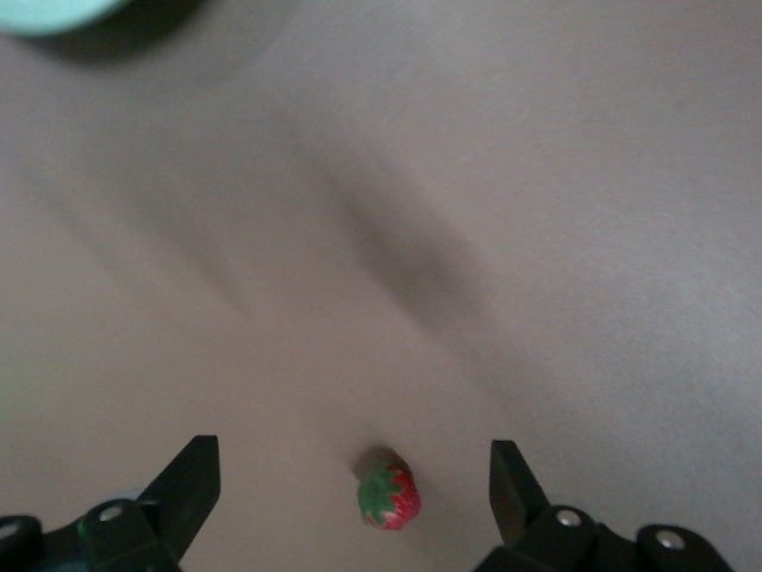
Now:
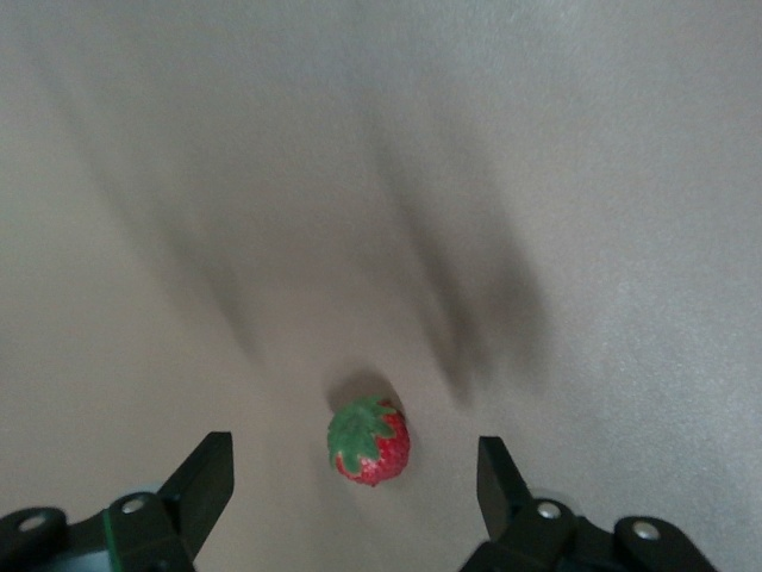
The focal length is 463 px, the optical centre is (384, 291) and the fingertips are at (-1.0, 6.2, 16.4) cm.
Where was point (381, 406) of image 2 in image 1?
[389, 471]
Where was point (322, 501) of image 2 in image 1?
[366, 548]
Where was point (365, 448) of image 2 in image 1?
[384, 505]
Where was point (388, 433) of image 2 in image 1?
[398, 490]
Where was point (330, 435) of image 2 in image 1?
[359, 500]
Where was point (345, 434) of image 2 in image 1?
[370, 498]
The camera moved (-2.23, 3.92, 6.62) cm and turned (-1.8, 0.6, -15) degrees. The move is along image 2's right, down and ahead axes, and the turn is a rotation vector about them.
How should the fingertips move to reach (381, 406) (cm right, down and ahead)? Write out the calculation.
Same point in image 1: (389, 471)
Lens distortion: small
With the camera's turn undone = (389, 471) rotated by (1.8, -0.6, 15) degrees = (340, 449)
Parallax in y = 449 - 406 = 43 px
Pixels from centre = 449 - 291 = 158 px
Depth = (focal length * move down - pixels from centre * move ahead) / parallax = (463 * 3.92 - 158 * 6.62) / 43 = (1814.96 - 1045.96) / 43 = 769 / 43 = 17.9 cm
Right of the camera = (x - centre x) * depth / focal length = (381 - 384) * 17.9 / 463 = -0.1 cm
Down from the camera = (y - centre y) * depth / focal length = (406 - 291) * 17.9 / 463 = 4.4 cm
From the fingertips = (right, down, depth) - fingertips = (-0.1, 4.4, 17.9) - (-1.0, 6.2, 16.4) = (0.9, -1.8, 1.5) cm
Between the fingers? maybe
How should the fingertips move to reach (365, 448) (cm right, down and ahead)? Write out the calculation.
Same point in image 1: (384, 505)
Lens distortion: small
With the camera's turn undone = (384, 505) rotated by (1.8, -0.6, 15) degrees = (326, 480)
Parallax in x = 326 - 365 = -39 px
Pixels from centre = 326 - 384 = -58 px
Depth = (focal length * move right - pixels from centre * move ahead) / parallax = (463 * (-2.23) - (-58) * 6.62) / (-39) = (-1032.49 - (-383.96)) / (-39) = -648.53 / (-39) = 16.6 cm
Right of the camera = (x - centre x) * depth / focal length = (365 - 384) * 16.6 / 463 = -0.7 cm
Down from the camera = (y - centre y) * depth / focal length = (448 - 291) * 16.6 / 463 = 5.6 cm
From the fingertips = (right, down, depth) - fingertips = (-0.7, 5.6, 16.6) - (-1.0, 6.2, 16.4) = (0.3, -0.6, 0.2) cm
Between the fingers? yes
